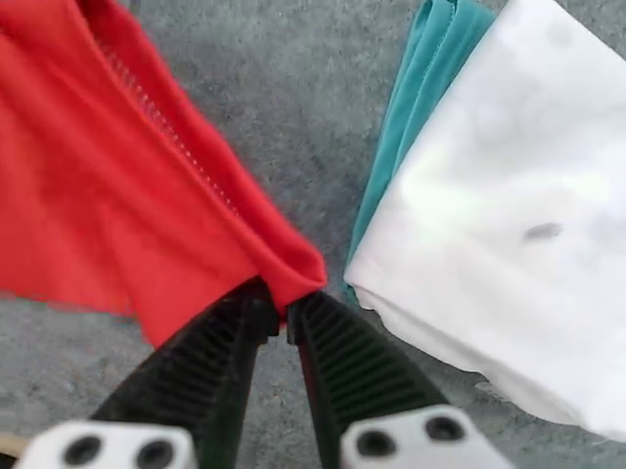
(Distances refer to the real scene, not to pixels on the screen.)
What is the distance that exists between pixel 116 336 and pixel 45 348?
27mm

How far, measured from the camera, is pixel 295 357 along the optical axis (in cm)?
21.2

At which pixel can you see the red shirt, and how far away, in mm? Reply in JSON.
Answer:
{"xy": [128, 194], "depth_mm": 162}

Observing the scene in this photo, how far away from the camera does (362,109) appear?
0.204 meters

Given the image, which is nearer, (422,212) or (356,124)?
(422,212)

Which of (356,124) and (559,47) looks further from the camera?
(356,124)

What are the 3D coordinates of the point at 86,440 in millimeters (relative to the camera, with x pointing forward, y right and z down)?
(73, -36, 35)

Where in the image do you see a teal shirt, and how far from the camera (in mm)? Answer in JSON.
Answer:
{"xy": [411, 108], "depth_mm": 201}

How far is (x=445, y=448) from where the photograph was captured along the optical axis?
0.071m

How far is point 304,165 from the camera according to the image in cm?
20.0

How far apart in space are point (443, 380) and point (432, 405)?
165 millimetres

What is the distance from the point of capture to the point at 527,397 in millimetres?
187

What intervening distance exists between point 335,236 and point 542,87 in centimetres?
10.4

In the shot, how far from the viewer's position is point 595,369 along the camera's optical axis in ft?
0.603

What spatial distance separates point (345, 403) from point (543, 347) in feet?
0.424

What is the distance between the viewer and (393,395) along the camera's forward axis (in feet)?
0.284

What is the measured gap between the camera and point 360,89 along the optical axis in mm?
202

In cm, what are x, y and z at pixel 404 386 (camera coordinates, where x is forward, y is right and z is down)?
(8.9, 2.0, 3.1)

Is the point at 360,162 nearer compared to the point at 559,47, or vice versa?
the point at 559,47
